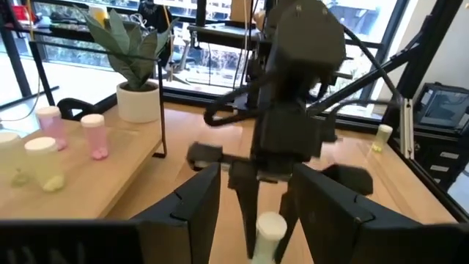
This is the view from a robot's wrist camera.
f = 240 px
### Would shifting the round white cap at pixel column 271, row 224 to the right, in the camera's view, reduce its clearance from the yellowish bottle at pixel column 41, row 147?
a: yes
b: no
b

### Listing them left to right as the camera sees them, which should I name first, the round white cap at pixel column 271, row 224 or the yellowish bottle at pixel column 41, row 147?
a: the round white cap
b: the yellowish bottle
b

